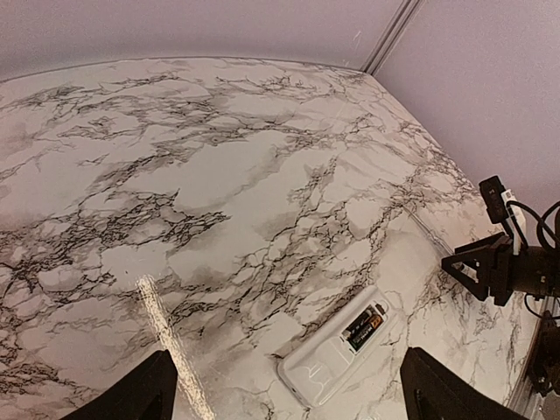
What's the range from the camera to the remote control seen at x=337, y=362? A rough figure will do.
0.21 meters.
Give me the depth of the spot at pixel x=352, y=166. A rough figure will do.
0.41 meters.
How far from the camera would you say the spot at pixel x=211, y=185 is? A rough figure will do.
0.30 meters.
I'd like to know the distance between the remote control seen at x=337, y=362 and the spot at pixel x=167, y=339. A rough figure will do.
0.13 meters.
depth from camera for the spot at pixel x=41, y=289
A rough figure will do.
0.17 meters.
Estimate depth: the spot at pixel x=30, y=248. A rough figure will do.
0.18 meters.
